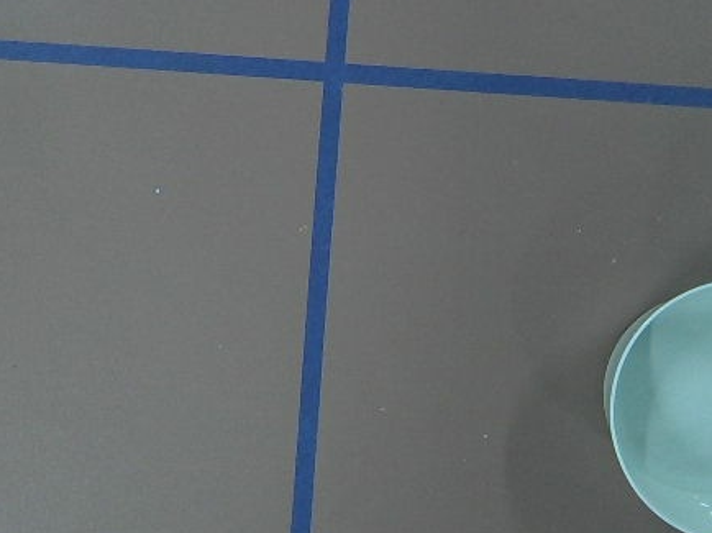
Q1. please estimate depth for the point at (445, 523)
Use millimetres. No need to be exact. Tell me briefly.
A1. 398 mm, roughly.

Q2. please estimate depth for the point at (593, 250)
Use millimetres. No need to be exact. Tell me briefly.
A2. 392 mm, roughly.

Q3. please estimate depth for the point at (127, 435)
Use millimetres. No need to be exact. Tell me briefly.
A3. 396 mm, roughly.

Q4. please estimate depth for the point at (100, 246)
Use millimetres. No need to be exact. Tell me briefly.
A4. 392 mm, roughly.

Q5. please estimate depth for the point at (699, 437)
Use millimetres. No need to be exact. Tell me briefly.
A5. 390 mm, roughly.

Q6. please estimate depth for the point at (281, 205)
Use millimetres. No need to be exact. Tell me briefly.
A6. 391 mm, roughly.

